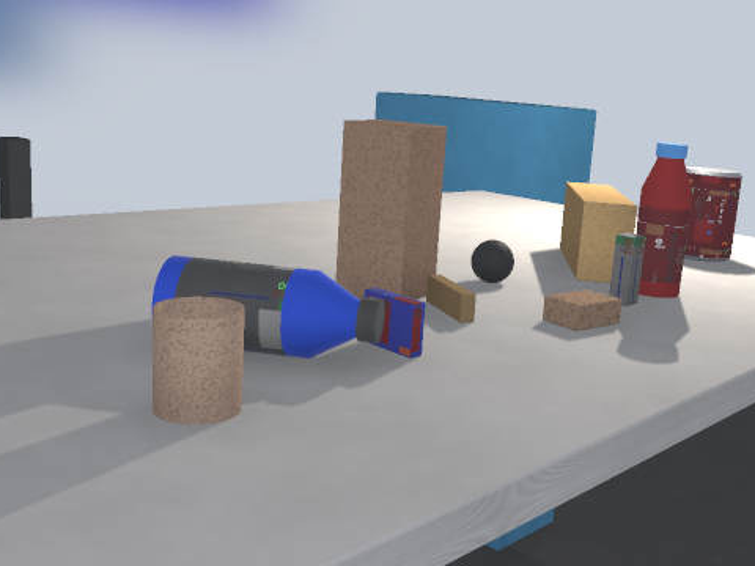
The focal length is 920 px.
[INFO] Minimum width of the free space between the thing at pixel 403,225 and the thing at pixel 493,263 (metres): 0.064 meters
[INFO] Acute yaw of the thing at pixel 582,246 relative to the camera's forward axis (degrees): 5°
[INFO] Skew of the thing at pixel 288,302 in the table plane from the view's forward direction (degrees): 78°
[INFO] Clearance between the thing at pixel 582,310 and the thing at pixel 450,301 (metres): 0.064 meters
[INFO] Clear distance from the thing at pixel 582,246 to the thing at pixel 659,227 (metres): 0.010 meters
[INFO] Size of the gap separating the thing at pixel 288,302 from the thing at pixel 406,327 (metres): 0.016 meters
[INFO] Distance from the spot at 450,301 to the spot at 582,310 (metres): 0.109 meters
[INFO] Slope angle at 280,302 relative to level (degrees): 64°
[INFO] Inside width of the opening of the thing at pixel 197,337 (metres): 0.045 meters
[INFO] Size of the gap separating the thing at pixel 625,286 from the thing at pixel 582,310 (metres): 0.058 meters
